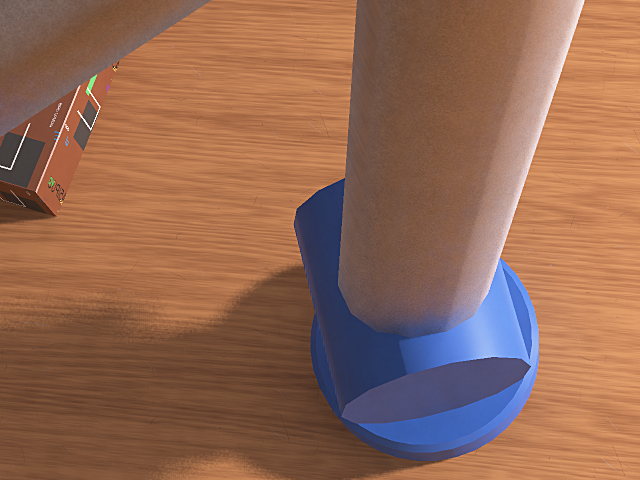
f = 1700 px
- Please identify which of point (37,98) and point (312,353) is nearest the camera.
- Point (37,98).
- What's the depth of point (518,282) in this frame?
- ~41.1 in.
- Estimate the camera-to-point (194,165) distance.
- ~44.6 in.
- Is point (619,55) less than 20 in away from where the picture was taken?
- No.
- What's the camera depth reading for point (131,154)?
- ~45.0 in.
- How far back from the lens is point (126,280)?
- ~43.9 in.
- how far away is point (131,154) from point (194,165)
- ~1.8 in.
